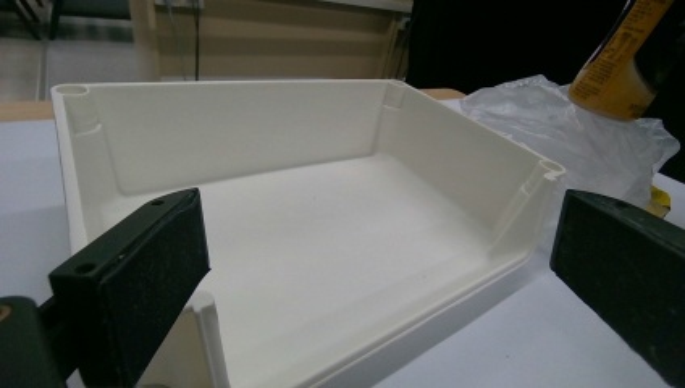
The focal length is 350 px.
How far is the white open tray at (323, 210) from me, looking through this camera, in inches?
approx. 11.5 in
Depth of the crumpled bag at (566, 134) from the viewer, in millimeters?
approx. 315 mm
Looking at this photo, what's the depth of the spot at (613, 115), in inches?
approx. 11.7 in
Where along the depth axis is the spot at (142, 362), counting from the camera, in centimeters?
approx. 6.5 cm
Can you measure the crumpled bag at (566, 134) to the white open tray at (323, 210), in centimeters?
approx. 23.0 cm
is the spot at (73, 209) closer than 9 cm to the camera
no
